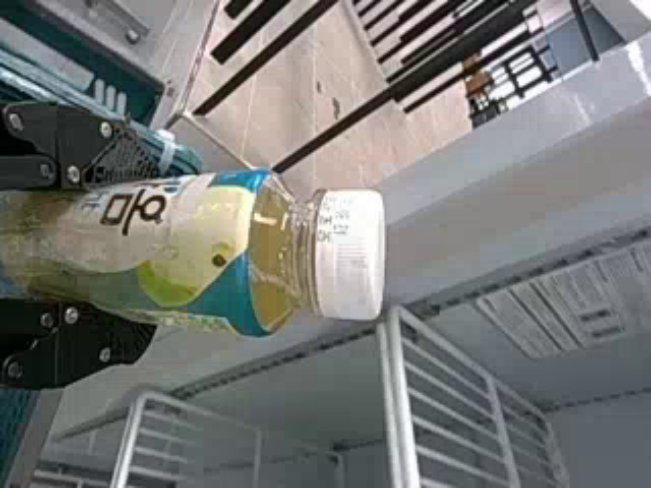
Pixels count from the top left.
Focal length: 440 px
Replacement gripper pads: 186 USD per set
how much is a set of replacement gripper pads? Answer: 186 USD
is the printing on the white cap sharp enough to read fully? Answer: No, the print on the cap is too blurry to read fully.
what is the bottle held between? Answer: The bottle is held between the black gripper's fingers.
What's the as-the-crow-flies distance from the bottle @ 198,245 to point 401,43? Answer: The bottle @ 198,245 and point 401,43 are 332.2 cm apart.
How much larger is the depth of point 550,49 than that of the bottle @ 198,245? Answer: In this image, point 550,49 is behind the bottle @ 198,245 by roughly 462.2 cm.
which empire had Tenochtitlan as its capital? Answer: The Aztec Empire
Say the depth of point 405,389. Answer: The distance between the lens and point 405,389 is 26.3 cm.
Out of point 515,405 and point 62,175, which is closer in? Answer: Between point 515,405 and point 62,175, the one closer to the camera is point 62,175.
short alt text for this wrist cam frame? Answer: Black gripper holding a white-capped drink bottle
